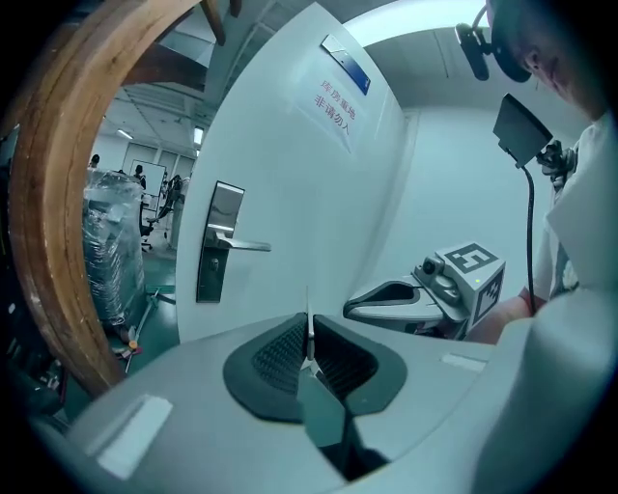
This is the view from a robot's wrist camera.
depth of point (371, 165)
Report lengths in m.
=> 0.577m
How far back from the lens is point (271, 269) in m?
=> 0.451m
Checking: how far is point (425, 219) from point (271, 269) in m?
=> 0.718m
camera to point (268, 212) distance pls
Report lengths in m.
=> 0.385m
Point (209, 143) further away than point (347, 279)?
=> no
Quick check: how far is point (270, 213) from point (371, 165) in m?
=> 0.505m
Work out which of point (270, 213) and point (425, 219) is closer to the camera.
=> point (270, 213)
